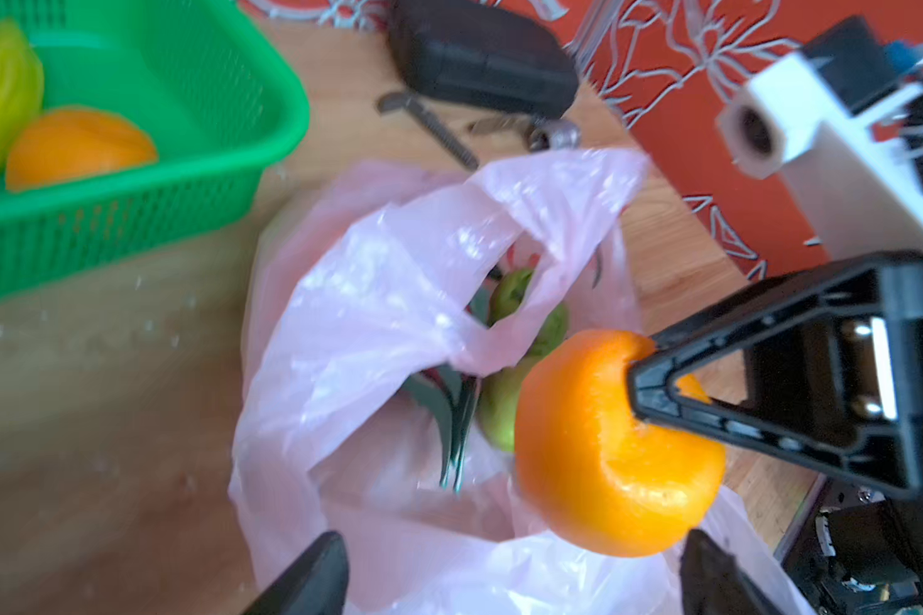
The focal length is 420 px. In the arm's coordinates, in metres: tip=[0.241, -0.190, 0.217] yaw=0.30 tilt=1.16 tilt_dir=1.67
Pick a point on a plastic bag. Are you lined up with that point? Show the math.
Plastic bag: at (482, 609)
Where the gripper would land, going straight down: (387, 607)
Error right in the image ~ 0.043 m
Error up in the image ~ 0.000 m
Image right, in the arm's axes = (cos(yaw), sin(yaw)) = (cos(0.30), sin(0.30)) = (0.955, 0.296)
Image up, in the arm's axes = (-sin(yaw), cos(yaw)) = (-0.296, 0.955)
Move = error right * image right + error up * image up = 0.043 * (0.955, 0.296) + 0.000 * (-0.296, 0.955) = (0.041, 0.013) m
Target = tip + move = (0.241, -0.190) + (0.041, 0.013) = (0.282, -0.177) m
Distance to move = sqrt(0.041**2 + 0.013**2) = 0.043 m
Lined up (within 0.02 m)? 0.043 >= 0.02, so no
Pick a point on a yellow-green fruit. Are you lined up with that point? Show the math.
Yellow-green fruit: at (499, 392)
Where the gripper would land, going straight down: (387, 607)
Error right in the image ~ 0.063 m
Error up in the image ~ 0.121 m
Image right, in the arm's axes = (cos(yaw), sin(yaw)) = (cos(0.30), sin(0.30)) = (0.955, 0.296)
Image up, in the arm's axes = (-sin(yaw), cos(yaw)) = (-0.296, 0.955)
Move = error right * image right + error up * image up = 0.063 * (0.955, 0.296) + 0.121 * (-0.296, 0.955) = (0.024, 0.134) m
Target = tip + move = (0.241, -0.190) + (0.024, 0.134) = (0.265, -0.056) m
Distance to move = sqrt(0.024**2 + 0.134**2) = 0.136 m
Lined up (within 0.02 m)? 0.136 >= 0.02, so no
